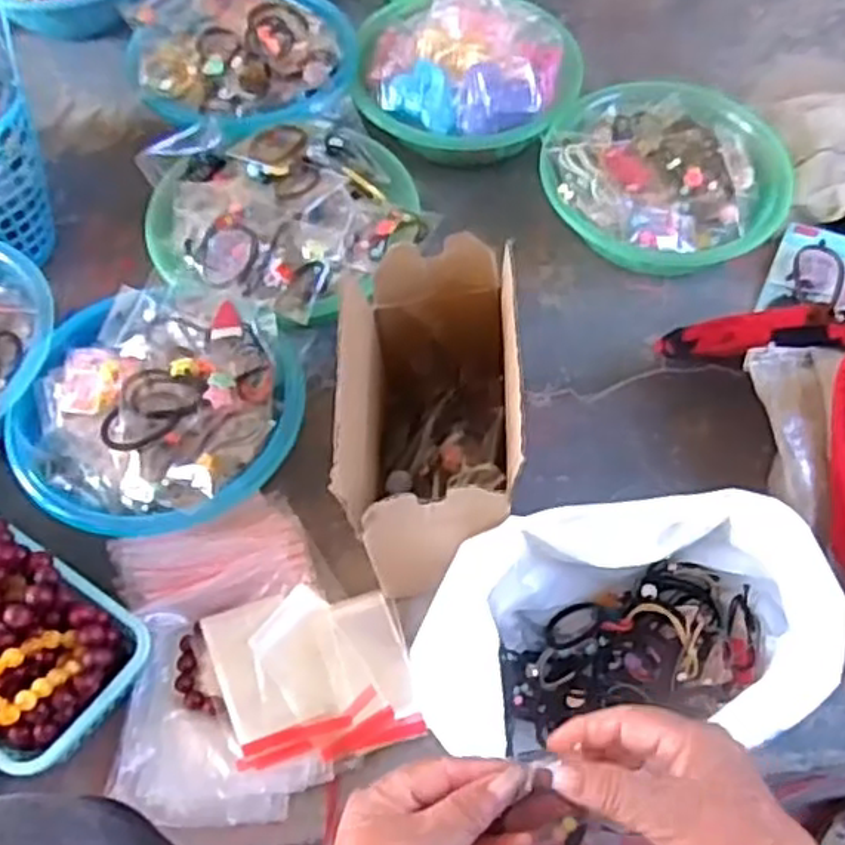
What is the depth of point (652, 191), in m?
0.831
